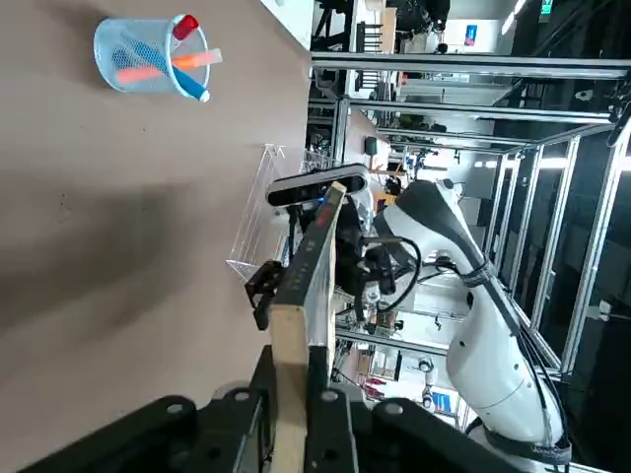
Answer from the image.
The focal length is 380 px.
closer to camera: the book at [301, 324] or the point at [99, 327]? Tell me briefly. the book at [301, 324]
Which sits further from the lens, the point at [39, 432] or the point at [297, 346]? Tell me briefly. I'd go with the point at [39, 432].
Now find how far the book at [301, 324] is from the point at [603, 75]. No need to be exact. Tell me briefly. About 47 inches.
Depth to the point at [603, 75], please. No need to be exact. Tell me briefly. Around 38 inches.
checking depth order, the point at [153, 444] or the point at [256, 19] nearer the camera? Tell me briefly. Going with the point at [153, 444].
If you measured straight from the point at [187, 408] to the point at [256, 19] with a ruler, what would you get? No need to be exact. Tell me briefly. Best guess: 34 inches.
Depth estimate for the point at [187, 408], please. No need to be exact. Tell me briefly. About 4 inches.
